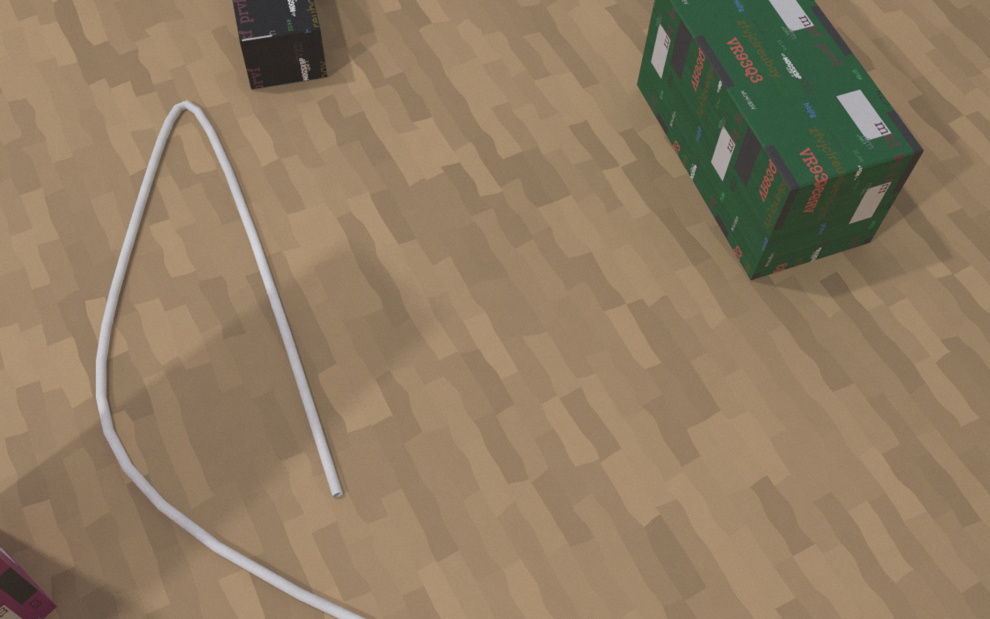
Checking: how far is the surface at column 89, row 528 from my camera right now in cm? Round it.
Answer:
46
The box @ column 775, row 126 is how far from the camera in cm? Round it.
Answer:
48
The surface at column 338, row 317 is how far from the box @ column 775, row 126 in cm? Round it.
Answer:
22
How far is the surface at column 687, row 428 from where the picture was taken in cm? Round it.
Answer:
49
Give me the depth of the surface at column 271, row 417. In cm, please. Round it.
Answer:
48
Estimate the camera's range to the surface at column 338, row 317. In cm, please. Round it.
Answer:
51
